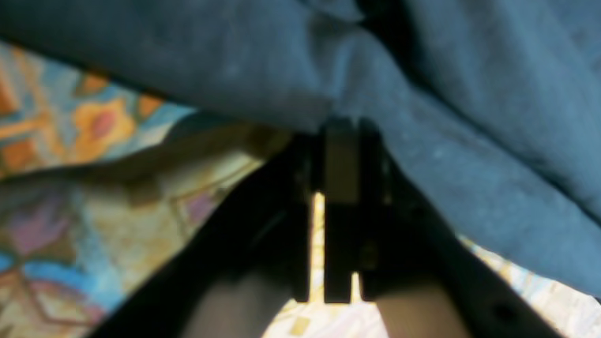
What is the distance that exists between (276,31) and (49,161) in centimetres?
5.7

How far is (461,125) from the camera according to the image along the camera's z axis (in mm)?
148

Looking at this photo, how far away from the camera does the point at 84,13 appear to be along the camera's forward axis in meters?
0.09

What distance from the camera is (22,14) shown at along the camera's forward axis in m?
0.08

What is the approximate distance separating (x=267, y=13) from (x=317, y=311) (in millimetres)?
104

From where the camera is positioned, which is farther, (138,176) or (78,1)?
(138,176)

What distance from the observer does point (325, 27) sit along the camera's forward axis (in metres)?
0.11

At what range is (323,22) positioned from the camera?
110 mm

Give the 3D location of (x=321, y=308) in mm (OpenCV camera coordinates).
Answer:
(8, 51, 156)

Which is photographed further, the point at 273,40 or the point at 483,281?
the point at 273,40

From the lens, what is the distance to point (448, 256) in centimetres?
7.3

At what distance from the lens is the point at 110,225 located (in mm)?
107

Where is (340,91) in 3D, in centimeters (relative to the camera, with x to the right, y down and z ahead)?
(1.1, -2.1, 11.6)

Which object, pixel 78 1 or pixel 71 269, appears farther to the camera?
pixel 71 269

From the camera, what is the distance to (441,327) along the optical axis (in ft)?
0.22

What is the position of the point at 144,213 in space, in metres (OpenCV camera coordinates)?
(-0.038, 0.011, 0.110)

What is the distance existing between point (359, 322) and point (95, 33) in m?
0.14

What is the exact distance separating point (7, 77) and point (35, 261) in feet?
0.13

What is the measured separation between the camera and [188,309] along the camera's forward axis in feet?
0.21

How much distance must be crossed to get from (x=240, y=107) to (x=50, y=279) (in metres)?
0.06

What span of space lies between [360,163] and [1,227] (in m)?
0.08
